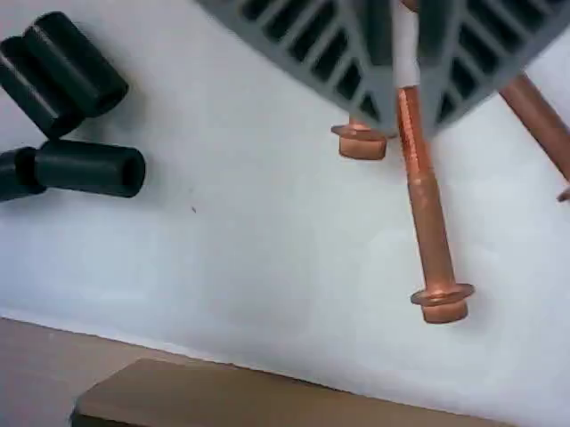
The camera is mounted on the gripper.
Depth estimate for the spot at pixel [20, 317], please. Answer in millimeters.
around 207 mm
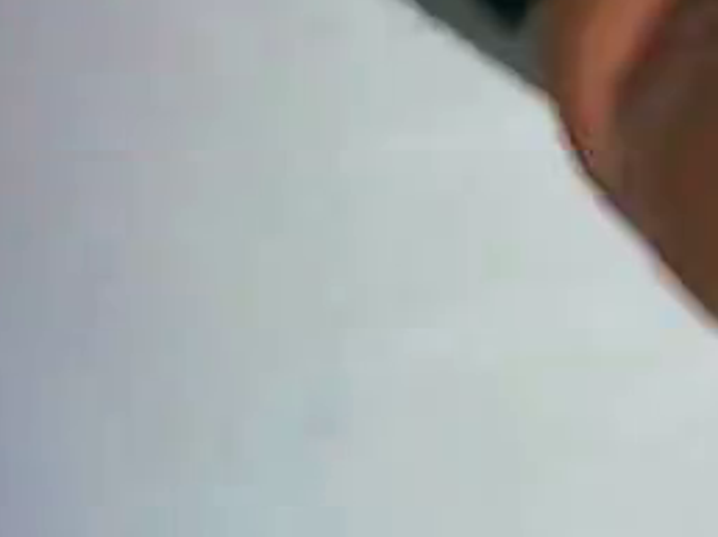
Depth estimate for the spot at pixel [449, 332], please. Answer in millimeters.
around 241 mm
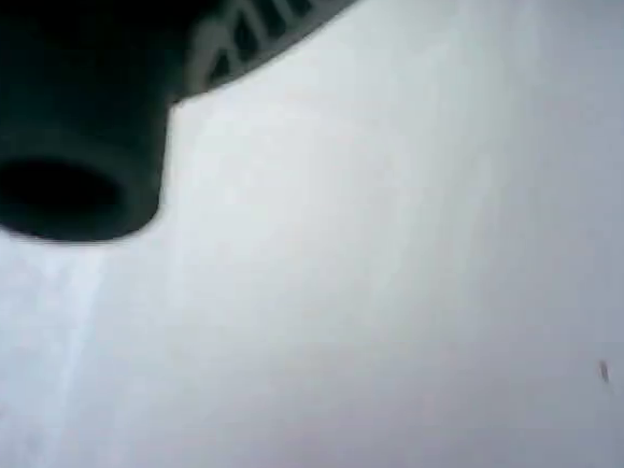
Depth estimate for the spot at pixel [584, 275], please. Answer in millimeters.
around 281 mm
